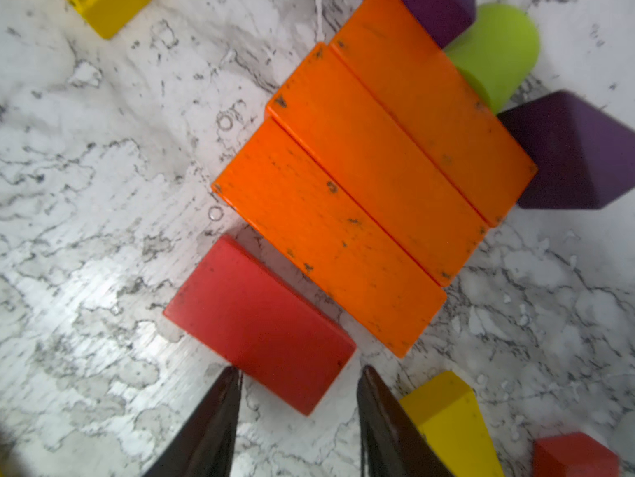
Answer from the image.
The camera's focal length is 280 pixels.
Which of the green stub at (493, 54) or the orange bar at (273, 184) would come nearer the other if slid rightward in the camera's view? Return JSON. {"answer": "the orange bar"}
In the camera image, which way should you not move to go from the green stub at (493, 54) toward the red block at (234, 306), left or right? Return JSON. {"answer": "right"}
If rows were numbered upward starting from the bottom edge, which of the red block at (234, 306) or the green stub at (493, 54) would be in a higher-numbered row? Return JSON. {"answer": "the green stub"}
Moving your eyes upward from the bottom of the picture, which do you hit first: the green stub at (493, 54) or the orange bar at (273, 184)? Return JSON. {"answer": "the orange bar"}
